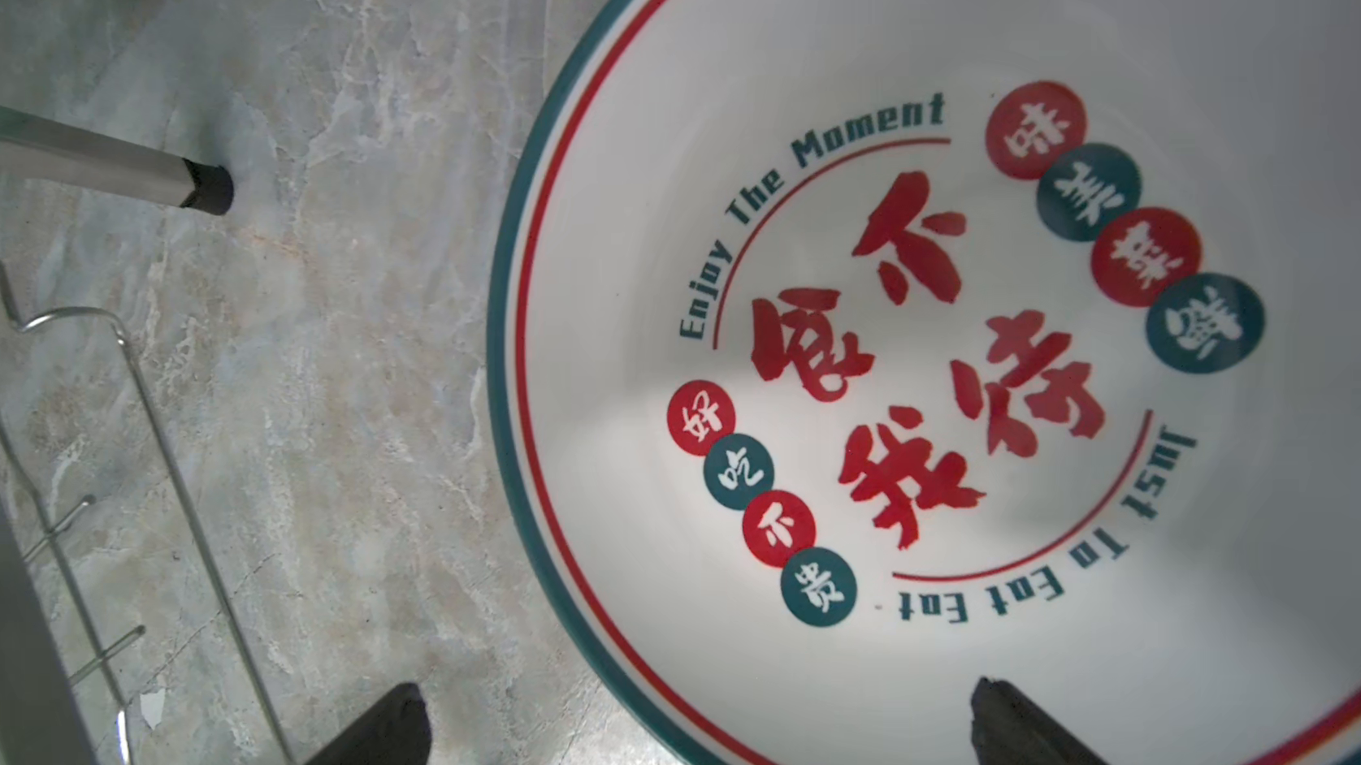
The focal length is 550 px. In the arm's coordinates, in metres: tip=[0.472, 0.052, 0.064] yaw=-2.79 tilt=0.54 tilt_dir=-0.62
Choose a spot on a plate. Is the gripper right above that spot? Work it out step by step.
Plate: pixel (976, 274)
Spot straight below the gripper: (752, 602)
Gap right in the picture ≈ 0.050 m
Gap up in the picture ≈ 0.076 m
Picture right, in the arm's axes = (cos(yaw), sin(yaw)) = (cos(-2.79), sin(-2.79)) = (-0.939, -0.344)
Picture up, in the arm's axes = (-sin(yaw), cos(yaw)) = (0.344, -0.939)
Move = gap right × picture right + gap up × picture up = 0.050 × (-0.939, -0.344) + 0.076 × (0.344, -0.939) = (-0.021, -0.089) m
New position = tip + move = (0.472, 0.052) + (-0.021, -0.089) = (0.451, -0.037) m
Length of the move = √((-0.021)² + (-0.089)²) = 0.091 m
Lined up (within 0.02 m)? 0.091 ≥ 0.02, so no
